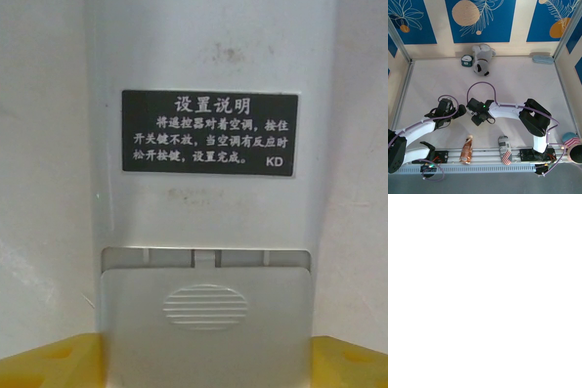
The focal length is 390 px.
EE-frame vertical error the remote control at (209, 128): 5.3 cm up.
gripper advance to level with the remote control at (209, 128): 1.1 cm.
